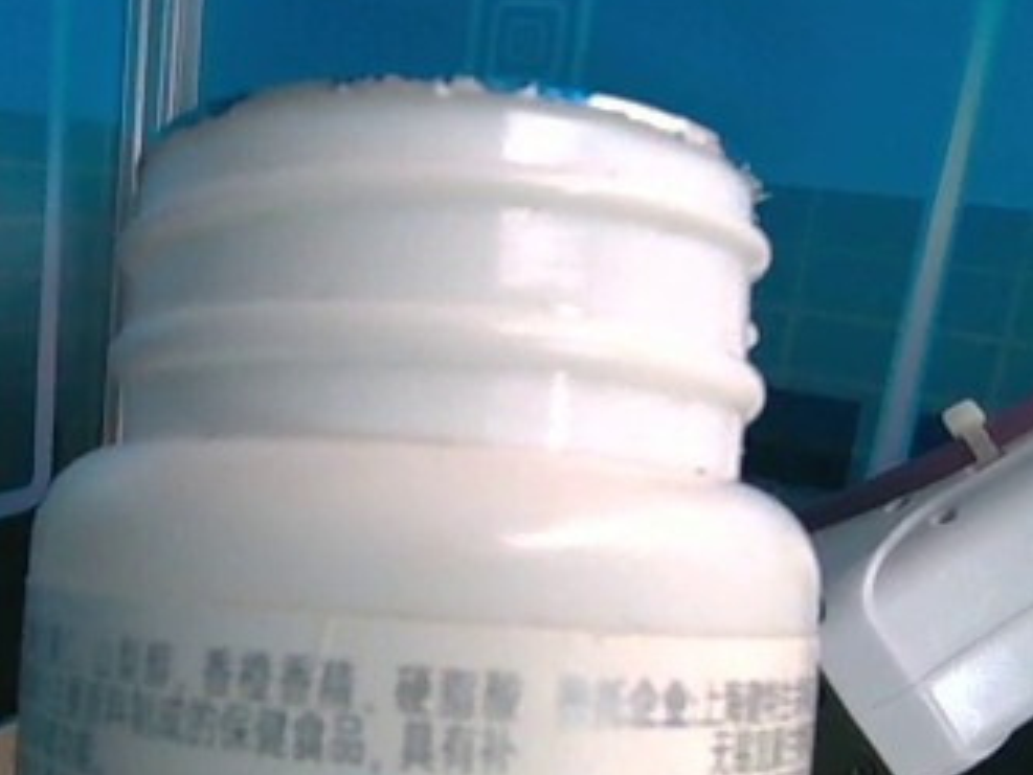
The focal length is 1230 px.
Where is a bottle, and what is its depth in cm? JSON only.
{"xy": [422, 641], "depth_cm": 5.2}
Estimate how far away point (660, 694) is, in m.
0.054
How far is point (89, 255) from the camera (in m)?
0.839
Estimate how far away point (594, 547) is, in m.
0.053
